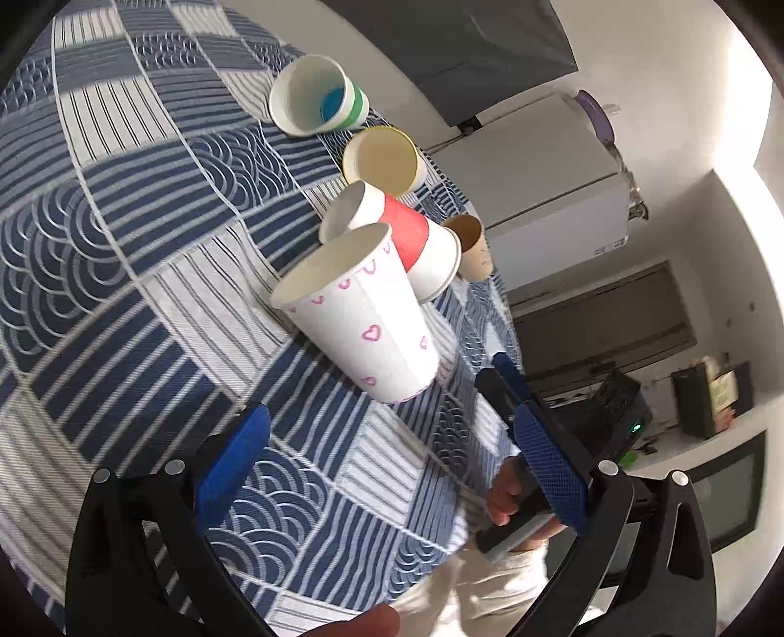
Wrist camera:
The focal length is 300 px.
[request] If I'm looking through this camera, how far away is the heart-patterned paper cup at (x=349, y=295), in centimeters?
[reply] 12.1 cm from the camera.
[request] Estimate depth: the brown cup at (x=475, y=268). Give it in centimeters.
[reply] Somewhere near 39.4 cm.
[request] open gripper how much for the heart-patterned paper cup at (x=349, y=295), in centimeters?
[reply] roughly 5.5 cm
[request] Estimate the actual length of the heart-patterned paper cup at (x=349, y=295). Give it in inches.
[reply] It's about 3.8 in long.
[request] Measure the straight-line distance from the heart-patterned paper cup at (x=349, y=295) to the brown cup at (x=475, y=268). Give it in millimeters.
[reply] Best guess: 308 mm.
